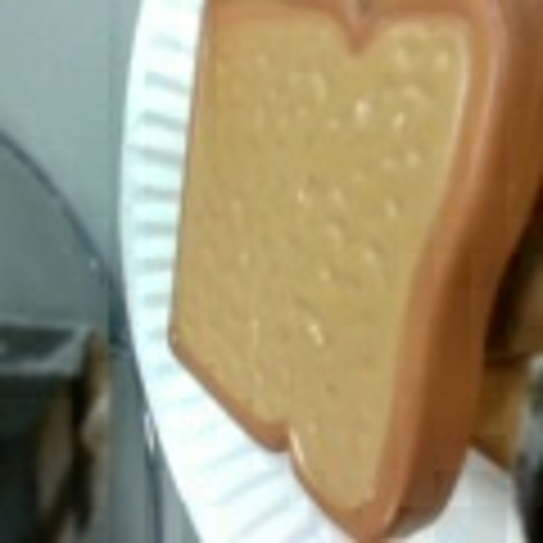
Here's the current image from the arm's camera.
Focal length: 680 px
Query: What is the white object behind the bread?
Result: A ridged plate
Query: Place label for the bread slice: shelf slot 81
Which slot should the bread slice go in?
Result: Slot 81
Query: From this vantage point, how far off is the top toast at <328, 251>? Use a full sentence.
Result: The top toast at <328, 251> sits 10.8 cm from the camera.
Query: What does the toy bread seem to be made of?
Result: Shiny plastic
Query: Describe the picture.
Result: A close-up shows a toy slice of bread with a brown crust in front of a white ridged plate, with a blurry grey background on the left.
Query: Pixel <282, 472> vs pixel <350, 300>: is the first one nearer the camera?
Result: No.
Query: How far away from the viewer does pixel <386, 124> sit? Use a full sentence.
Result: From where the picture was taken, pixel <386, 124> is about 9.6 cm away.
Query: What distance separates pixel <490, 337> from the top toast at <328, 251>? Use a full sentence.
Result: The top toast at <328, 251> lies at a distance from pixel <490, 337> of about 2.9 cm.
